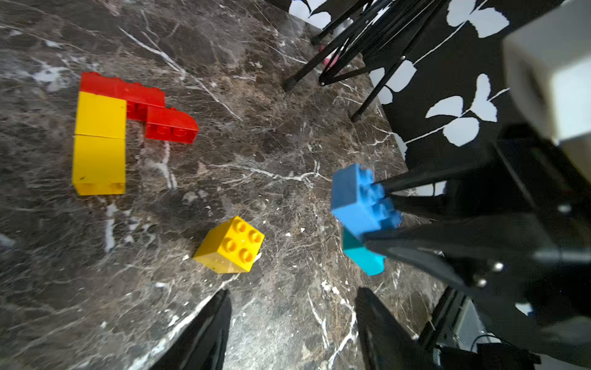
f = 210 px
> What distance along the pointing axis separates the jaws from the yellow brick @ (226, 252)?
58 mm.
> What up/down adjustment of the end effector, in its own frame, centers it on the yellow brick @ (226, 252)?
Down: 32 mm.
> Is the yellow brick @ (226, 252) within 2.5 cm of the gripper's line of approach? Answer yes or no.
No.
